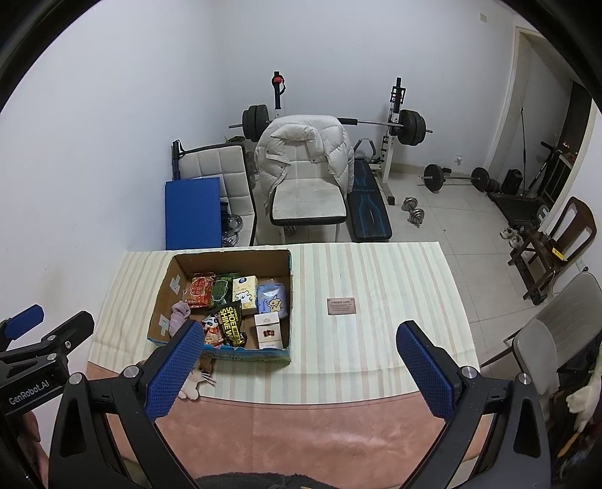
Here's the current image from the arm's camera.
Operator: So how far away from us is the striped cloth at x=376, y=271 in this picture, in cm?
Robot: 64.3 centimetres
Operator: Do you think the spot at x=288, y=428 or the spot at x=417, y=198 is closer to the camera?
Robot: The spot at x=288, y=428
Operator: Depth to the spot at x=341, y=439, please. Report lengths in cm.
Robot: 37.4 centimetres
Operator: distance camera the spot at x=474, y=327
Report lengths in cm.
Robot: 115.4 centimetres
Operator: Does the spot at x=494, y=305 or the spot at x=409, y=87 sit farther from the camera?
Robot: The spot at x=409, y=87
